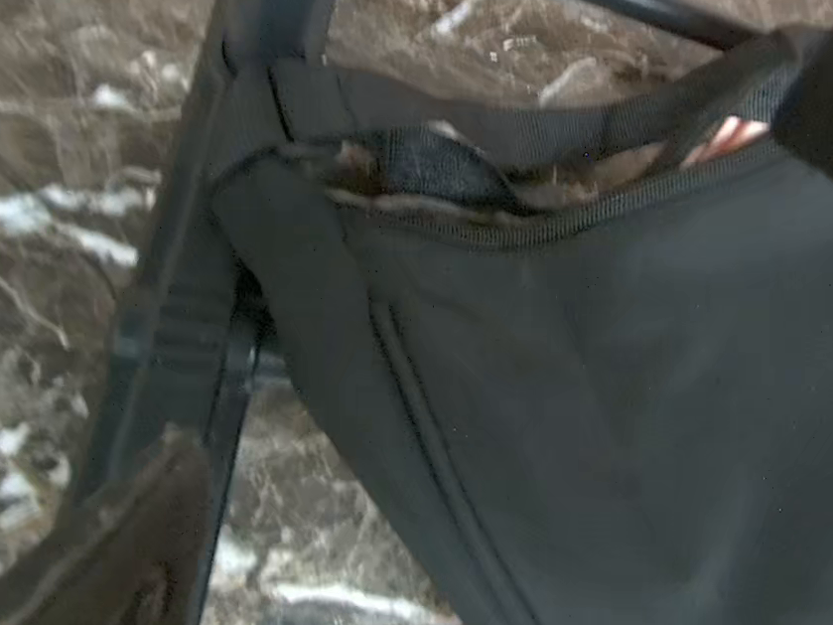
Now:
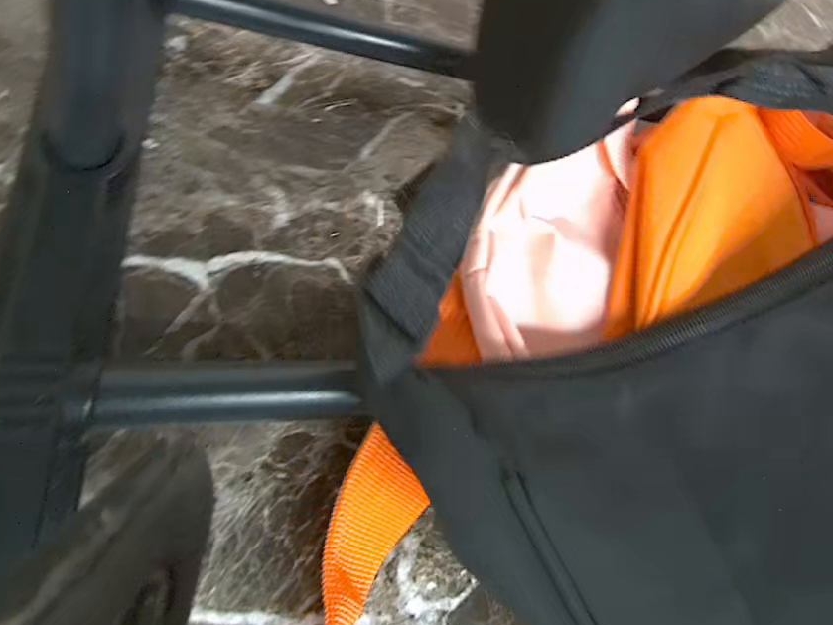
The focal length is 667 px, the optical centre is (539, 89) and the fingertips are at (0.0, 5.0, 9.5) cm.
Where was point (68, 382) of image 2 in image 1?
[231, 327]
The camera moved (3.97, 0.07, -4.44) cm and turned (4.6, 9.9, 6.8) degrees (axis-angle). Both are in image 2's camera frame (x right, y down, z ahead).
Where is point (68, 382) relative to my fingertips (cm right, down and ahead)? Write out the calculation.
Same point in image 1: (231, 327)
Lens distortion: small
With the camera's turn undone = (231, 327) rotated by (-4.6, -9.9, -6.8) degrees = (102, 465)
Shift in y = 465 - 382 = 83 px
Pixels from centre = 465 - 89 = 376 px
Depth = (focal length * move down - pixels from centre * move ahead) / shift = (667 * 0.07 - 376 * (-4.44)) / 83 = (46.69 - (-1669.44)) / 83 = 1716.13 / 83 = 20.7 cm
Right of the camera: about -14.6 cm
Down from the camera: about 8.5 cm
Offset = (right, down, depth) - fingertips = (-14.6, 8.5, 20.7) - (0.0, 5.0, 9.5) = (-14.6, 3.5, 11.2) cm
Between the fingers? no
